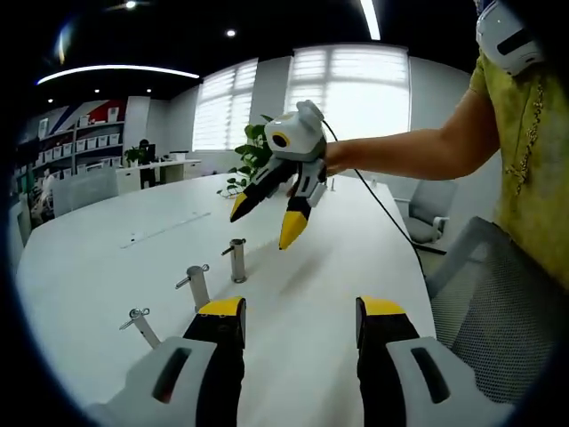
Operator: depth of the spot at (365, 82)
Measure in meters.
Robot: 1.867 m.
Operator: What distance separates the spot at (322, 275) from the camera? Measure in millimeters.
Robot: 301 mm.
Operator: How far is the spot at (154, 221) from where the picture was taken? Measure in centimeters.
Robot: 41.4 cm.
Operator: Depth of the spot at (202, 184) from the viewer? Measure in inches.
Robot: 35.6 in.
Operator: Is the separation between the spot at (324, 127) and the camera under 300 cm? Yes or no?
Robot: Yes.
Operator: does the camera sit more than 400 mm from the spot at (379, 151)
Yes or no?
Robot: No.
